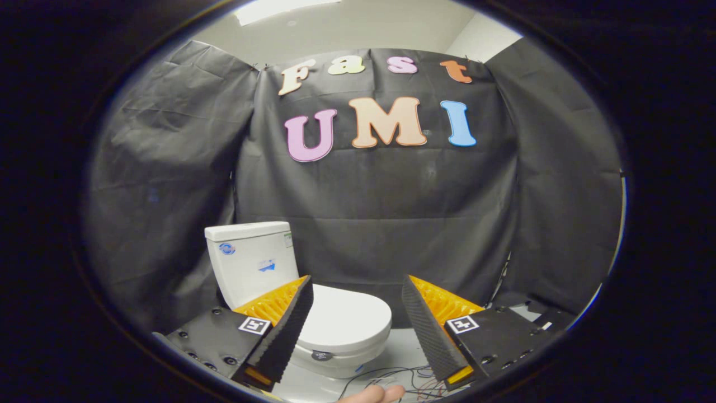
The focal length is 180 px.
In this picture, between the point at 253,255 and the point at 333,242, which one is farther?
the point at 333,242

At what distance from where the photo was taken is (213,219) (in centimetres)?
69.3

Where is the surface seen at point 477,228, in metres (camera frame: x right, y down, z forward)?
(0.586, 0.115, 0.795)

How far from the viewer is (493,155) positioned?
745mm

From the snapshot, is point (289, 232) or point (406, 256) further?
point (406, 256)

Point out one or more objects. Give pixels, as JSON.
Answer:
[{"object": "lid", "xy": [346, 318]}, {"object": "pale floor", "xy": [399, 350]}]

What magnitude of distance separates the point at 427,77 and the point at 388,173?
2.422ft

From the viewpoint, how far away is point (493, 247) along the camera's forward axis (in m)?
0.779

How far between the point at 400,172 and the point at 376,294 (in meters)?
0.695

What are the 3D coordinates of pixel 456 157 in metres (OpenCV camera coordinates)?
(0.452, -0.284, 0.772)

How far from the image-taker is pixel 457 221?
81.1 cm

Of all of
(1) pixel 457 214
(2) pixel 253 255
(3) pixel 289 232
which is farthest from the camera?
(1) pixel 457 214

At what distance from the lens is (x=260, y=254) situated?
1.834ft

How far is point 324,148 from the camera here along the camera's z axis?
2.756ft

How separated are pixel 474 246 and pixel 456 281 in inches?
8.87

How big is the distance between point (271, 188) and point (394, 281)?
0.840m

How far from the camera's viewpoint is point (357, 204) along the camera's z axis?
2.794ft

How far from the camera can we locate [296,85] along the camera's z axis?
0.823 meters
